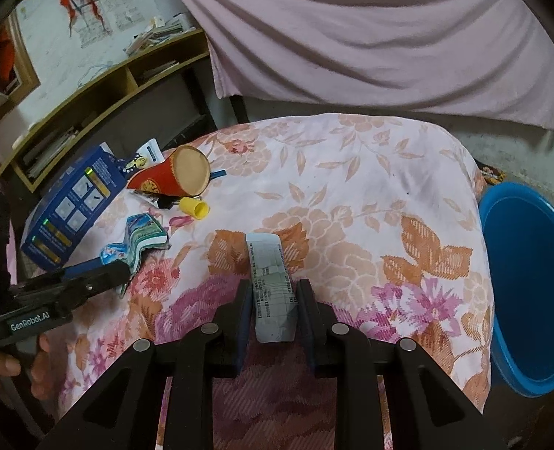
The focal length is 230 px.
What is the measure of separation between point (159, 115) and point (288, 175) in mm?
1226

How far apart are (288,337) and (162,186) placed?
0.557 feet

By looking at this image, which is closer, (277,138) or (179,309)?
(179,309)

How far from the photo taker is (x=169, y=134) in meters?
1.157

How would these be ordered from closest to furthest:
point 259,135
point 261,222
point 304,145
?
1. point 261,222
2. point 304,145
3. point 259,135

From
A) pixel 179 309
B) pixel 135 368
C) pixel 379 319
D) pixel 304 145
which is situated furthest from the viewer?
pixel 304 145

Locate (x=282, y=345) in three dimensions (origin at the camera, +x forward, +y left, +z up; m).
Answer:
(0.104, -0.003, -0.062)

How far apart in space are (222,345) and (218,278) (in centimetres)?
7.1

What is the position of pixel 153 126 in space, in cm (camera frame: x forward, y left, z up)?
(104.6, 68.9, 55.8)

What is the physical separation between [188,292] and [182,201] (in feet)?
0.301

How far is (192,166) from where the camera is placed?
8.15 inches

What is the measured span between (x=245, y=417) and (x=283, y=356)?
4.0 cm

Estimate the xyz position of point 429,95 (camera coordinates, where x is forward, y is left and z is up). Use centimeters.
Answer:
(61.9, -59.6, 50.3)

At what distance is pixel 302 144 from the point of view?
0.236 m

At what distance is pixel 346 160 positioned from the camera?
0.207 meters

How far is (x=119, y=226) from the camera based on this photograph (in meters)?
0.209

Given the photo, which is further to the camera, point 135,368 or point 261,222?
point 261,222

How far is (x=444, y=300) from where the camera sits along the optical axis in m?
0.096

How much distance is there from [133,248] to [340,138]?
0.741 ft

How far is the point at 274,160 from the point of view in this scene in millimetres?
236

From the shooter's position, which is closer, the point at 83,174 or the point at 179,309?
the point at 179,309

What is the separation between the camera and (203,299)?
132 millimetres

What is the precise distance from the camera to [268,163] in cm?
23.7
